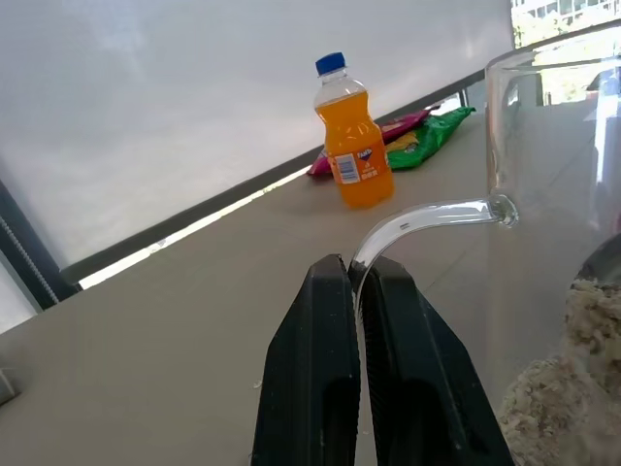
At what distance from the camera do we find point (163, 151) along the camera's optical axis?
650mm

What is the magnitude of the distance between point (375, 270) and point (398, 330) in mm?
18

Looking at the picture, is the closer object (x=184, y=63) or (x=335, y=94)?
(x=335, y=94)

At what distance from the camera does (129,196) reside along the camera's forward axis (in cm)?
62.9

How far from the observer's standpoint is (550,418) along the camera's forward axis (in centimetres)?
9.6

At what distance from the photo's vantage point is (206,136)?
2.259 ft

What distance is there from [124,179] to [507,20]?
1.223m

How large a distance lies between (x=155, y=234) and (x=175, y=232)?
0.107ft

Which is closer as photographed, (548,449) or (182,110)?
(548,449)

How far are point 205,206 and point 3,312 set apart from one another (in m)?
0.336

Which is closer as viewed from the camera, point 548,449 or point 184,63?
point 548,449

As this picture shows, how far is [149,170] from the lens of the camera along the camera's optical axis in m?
0.642

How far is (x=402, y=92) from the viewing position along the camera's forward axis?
951 millimetres

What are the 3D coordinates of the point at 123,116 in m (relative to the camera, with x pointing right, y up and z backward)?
(-0.299, 0.192, -0.608)

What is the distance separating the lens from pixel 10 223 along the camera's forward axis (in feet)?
1.772

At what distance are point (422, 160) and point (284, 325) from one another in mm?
464

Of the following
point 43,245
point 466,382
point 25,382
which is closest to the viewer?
point 466,382

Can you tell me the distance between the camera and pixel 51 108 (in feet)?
1.819

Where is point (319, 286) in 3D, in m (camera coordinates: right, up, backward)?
(0.002, -0.010, -0.076)

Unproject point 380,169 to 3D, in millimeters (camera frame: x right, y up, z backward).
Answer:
(74, 70, -402)

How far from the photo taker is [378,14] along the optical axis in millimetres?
869

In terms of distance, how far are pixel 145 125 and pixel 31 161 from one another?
0.171m

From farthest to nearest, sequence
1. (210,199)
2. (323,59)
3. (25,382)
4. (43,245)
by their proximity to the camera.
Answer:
(210,199) > (43,245) > (323,59) > (25,382)
